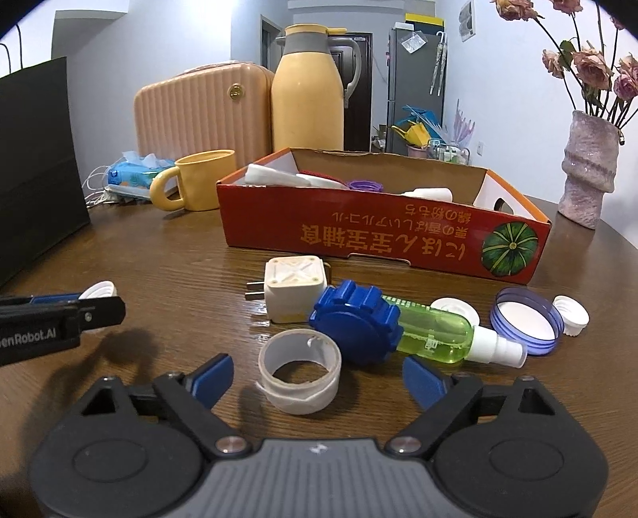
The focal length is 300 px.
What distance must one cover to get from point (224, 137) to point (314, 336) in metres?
0.48

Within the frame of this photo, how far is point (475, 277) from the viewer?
0.852 ft

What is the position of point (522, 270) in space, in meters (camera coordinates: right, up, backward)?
(0.196, 0.017, -0.240)

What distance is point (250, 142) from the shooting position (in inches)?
19.43

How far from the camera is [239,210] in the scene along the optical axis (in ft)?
0.90

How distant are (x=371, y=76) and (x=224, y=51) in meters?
2.40

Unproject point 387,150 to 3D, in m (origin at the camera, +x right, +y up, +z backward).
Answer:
(0.711, 1.451, -2.845)

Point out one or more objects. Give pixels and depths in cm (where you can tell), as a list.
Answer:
- purple-rimmed lid (526,320): 20.2 cm
- white plug adapter (293,293): 19.6 cm
- red cardboard box (382,238): 26.0 cm
- green spray bottle (443,332): 16.5 cm
- white tape ring (299,370)
- blue gear-shaped lid (356,325): 15.3 cm

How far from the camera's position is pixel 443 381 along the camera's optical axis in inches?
3.88

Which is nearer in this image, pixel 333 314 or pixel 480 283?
pixel 333 314

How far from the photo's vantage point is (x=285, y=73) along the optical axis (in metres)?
0.42

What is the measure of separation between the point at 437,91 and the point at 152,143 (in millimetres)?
2820

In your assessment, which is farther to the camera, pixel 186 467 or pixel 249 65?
pixel 249 65

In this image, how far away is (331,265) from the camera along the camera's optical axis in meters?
0.27

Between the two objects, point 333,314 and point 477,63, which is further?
point 477,63

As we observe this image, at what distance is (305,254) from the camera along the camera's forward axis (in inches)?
11.45

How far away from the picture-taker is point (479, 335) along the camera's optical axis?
16.0 centimetres

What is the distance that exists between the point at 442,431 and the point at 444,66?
125.35 inches
